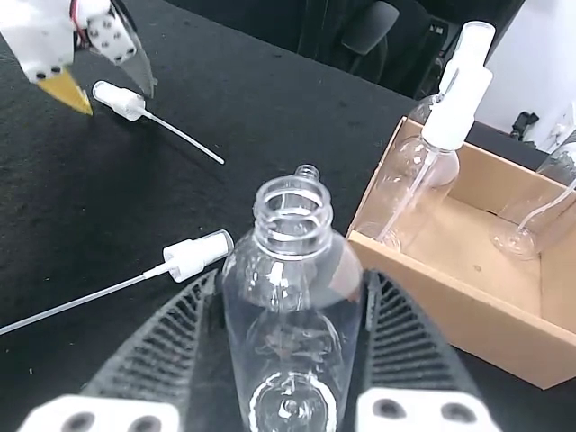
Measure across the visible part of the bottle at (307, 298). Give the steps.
True span ~ 3.9 cm
Edge pixels: (224, 300), (360, 297)
Span in the image = sqrt((360 - 224)**2 + (300 - 297)**2) = 136 px
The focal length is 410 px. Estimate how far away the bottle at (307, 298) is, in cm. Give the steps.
Depth = focal length * true span / span in the image = 410 * 3.9 / 136 = 11.8 cm
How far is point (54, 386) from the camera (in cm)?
22.2
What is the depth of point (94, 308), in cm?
25.3
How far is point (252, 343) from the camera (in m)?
0.119
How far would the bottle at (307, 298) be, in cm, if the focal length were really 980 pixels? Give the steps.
Depth = focal length * true span / span in the image = 980 * 3.9 / 136 = 28.1 cm
